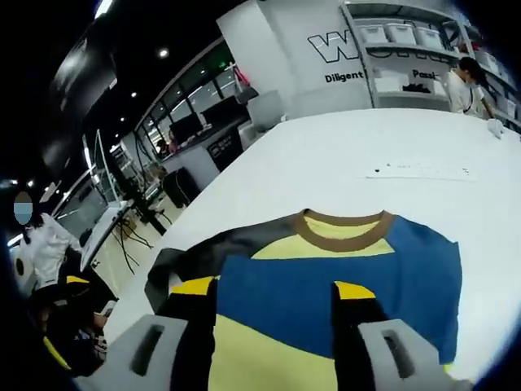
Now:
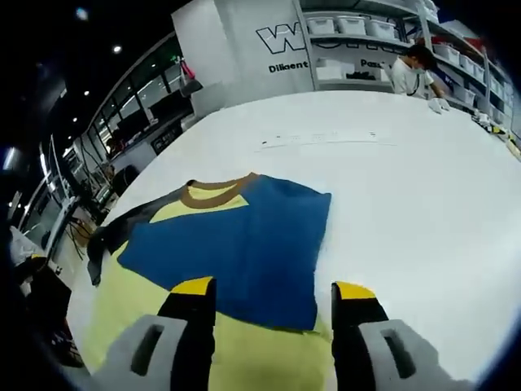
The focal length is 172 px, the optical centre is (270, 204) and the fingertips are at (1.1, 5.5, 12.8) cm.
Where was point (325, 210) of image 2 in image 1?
[458, 261]
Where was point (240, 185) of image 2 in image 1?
[381, 226]
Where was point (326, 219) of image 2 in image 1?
[460, 270]
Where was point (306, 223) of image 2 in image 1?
[448, 274]
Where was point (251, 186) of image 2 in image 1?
[393, 229]
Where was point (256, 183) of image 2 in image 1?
[396, 226]
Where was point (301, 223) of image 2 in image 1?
[444, 275]
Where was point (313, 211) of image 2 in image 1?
[451, 262]
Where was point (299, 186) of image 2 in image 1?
[434, 232]
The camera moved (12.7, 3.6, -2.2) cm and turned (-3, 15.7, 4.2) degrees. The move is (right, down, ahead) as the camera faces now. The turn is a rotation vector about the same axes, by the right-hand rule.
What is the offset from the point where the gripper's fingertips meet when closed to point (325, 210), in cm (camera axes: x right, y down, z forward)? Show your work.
In image 1: (458, 261)
Lens distortion: too large to triangulate
Estimated depth ≈ 17.6 cm
Right of the camera ≈ 5.8 cm
Down from the camera ≈ 0.7 cm
From the fingertips = (right, down, depth) − fingertips = (5.8, 0.7, 17.6) − (1.1, 5.5, 12.8) = (4.7, -4.8, 4.8) cm
Between the fingers? no
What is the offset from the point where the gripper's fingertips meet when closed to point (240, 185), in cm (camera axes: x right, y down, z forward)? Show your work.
In image 1: (381, 226)
Lens distortion: too large to triangulate
Estimated depth ≈ 24.4 cm
Right of the camera = (x − centre x) × depth ÷ focal length = (240 − 270) × 24.4 ÷ 172 = -4.3 cm
Down from the camera = (y − centre y) × depth ÷ focal length = (185 − 204) × 24.4 ÷ 172 = -2.7 cm
From the fingertips = (right, down, depth) − fingertips = (-4.3, -2.7, 24.4) − (1.1, 5.5, 12.8) = (-5.4, -8.2, 11.6) cm
Between the fingers? no
